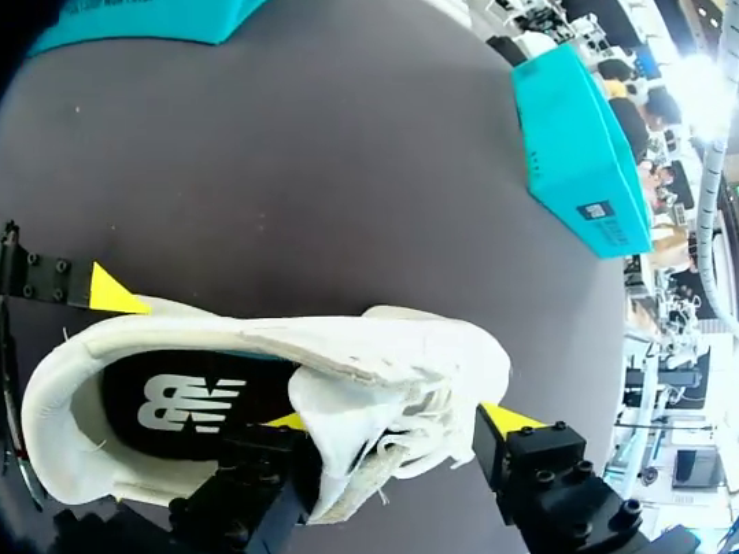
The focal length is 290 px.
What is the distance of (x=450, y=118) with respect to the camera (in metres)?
0.29

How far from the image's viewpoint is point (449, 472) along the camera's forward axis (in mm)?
228

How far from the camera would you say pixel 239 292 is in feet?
0.55

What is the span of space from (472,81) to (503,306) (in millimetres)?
318

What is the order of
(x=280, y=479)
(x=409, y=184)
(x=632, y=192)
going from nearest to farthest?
1. (x=280, y=479)
2. (x=409, y=184)
3. (x=632, y=192)

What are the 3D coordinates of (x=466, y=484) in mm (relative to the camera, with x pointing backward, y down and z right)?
(-238, 223, 98)

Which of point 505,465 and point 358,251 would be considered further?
point 358,251

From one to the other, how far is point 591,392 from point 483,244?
45.8cm

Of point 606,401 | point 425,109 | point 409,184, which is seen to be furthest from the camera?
point 606,401

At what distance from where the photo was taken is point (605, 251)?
465 millimetres

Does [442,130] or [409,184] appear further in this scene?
[442,130]

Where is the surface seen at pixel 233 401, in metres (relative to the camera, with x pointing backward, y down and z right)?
(-0.125, 0.060, -0.071)

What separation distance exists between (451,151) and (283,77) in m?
0.18

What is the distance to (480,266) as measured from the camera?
0.28m

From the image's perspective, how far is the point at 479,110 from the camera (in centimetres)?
31.9

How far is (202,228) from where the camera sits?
16.0 cm

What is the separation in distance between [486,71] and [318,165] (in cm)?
36.5

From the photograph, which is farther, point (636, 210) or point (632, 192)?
point (632, 192)

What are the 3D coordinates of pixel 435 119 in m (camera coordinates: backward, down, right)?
(-0.273, -0.171, 0.065)

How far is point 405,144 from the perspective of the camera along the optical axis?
24.7cm

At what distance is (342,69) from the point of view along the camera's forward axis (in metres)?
0.22

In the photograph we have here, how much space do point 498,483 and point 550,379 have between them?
0.35 m

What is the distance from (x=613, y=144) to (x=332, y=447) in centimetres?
82.6
